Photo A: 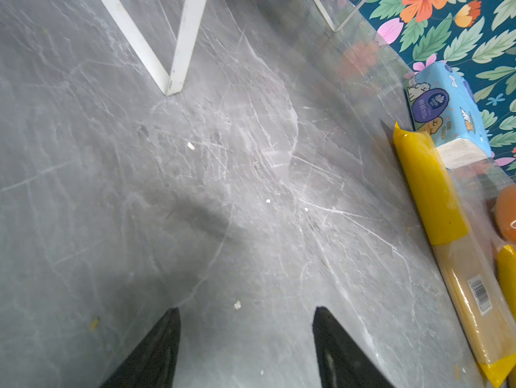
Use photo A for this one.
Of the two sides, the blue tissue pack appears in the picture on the right.
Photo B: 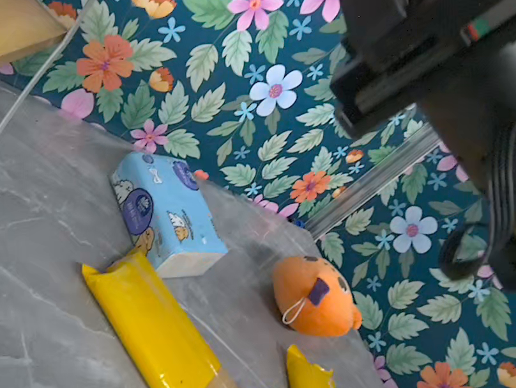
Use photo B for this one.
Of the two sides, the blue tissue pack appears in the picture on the left.
